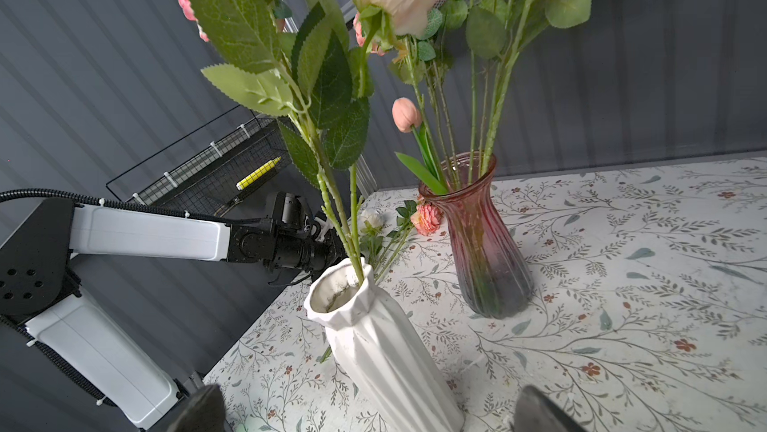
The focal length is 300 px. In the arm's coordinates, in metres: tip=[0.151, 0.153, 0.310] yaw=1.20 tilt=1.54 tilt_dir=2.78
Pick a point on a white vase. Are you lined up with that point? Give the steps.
White vase: at (382, 356)
Where the gripper would land if it went straight down: below the picture
Error right in the picture ≈ -0.045 m
Error up in the picture ≈ 0.125 m
Picture right, in the arm's axes = (cos(yaw), sin(yaw)) = (cos(1.20), sin(1.20)) = (0.362, 0.932)
Picture up, in the arm's axes = (-sin(yaw), cos(yaw)) = (-0.932, 0.362)
Move = error right · picture right + error up · picture up = -0.045 · (0.362, 0.932) + 0.125 · (-0.932, 0.362) = (-0.133, 0.003) m
Target = tip + move = (0.151, 0.153) + (-0.133, 0.003) = (0.018, 0.156) m
Distance to move = √((-0.133)² + 0.003²) = 0.133 m
Lined up (within 0.02 m)? 0.133 ≥ 0.02, so no
